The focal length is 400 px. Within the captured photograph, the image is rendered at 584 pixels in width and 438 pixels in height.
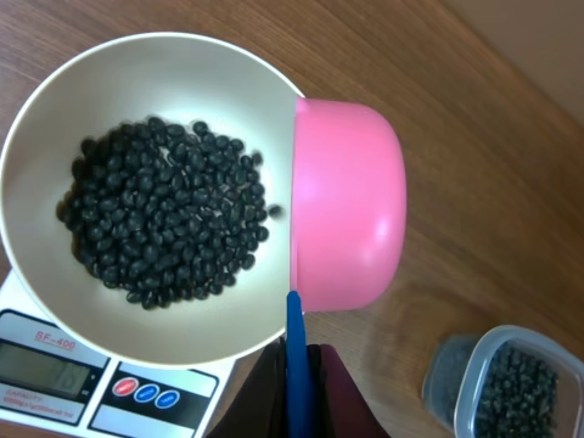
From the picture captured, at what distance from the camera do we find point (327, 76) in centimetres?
35.1

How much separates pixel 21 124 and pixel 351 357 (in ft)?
0.960

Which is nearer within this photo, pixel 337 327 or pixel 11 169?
pixel 11 169

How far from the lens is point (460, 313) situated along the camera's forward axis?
0.399m

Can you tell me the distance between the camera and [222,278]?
25.8 cm

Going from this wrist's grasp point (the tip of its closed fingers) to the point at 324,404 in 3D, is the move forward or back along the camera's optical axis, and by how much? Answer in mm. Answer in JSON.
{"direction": "back", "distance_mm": 31}

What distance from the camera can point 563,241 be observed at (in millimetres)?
468

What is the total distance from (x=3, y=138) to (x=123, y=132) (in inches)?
3.39

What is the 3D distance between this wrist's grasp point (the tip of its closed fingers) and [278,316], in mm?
130

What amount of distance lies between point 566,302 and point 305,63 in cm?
41.5

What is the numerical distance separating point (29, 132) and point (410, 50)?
1.120ft

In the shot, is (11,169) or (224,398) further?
(224,398)

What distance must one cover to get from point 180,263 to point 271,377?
0.184 meters

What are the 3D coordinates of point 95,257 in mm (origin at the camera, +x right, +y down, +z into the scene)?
(-110, 22, 223)

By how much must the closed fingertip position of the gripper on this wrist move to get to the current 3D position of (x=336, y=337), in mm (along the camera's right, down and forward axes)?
(37, 68, 246)

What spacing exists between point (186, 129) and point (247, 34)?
0.389 ft

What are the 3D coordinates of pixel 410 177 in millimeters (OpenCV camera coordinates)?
(116, -41, 381)

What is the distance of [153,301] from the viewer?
23.5cm

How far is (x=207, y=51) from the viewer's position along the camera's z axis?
0.213 meters

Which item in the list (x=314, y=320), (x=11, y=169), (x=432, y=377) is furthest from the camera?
(x=432, y=377)

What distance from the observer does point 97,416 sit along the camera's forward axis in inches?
9.96

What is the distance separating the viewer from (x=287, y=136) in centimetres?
24.4

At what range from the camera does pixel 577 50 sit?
0.398 meters

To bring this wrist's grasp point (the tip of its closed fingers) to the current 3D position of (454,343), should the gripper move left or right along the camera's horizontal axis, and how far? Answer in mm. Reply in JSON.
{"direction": "right", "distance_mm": 150}

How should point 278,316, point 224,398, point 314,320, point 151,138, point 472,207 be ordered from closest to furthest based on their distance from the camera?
point 278,316
point 151,138
point 224,398
point 314,320
point 472,207

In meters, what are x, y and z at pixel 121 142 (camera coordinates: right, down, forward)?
(-0.101, -0.045, 0.236)

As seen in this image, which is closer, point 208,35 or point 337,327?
point 208,35
